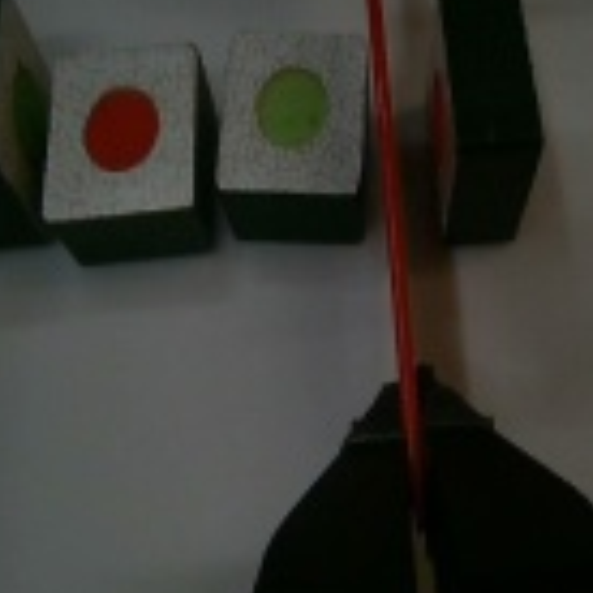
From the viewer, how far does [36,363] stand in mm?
162

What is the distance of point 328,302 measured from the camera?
0.155 meters

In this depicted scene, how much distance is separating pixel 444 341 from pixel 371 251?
24 millimetres

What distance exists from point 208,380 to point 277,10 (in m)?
0.077

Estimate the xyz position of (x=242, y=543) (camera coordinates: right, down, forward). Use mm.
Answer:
(-11, 39, 142)

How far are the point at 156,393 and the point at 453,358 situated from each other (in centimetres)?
6.7

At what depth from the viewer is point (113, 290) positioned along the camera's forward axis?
16.4cm

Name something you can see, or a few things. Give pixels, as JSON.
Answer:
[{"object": "sushi", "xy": [272, 122]}]

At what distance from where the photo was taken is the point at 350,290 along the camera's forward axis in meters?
0.155

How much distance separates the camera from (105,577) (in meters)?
0.144

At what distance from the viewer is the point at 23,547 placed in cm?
14.9

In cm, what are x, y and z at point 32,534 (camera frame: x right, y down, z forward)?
(-5.6, 3.8, 14.9)

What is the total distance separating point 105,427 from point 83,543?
0.019 metres

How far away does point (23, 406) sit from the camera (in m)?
0.159

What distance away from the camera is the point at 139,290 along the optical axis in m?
0.163
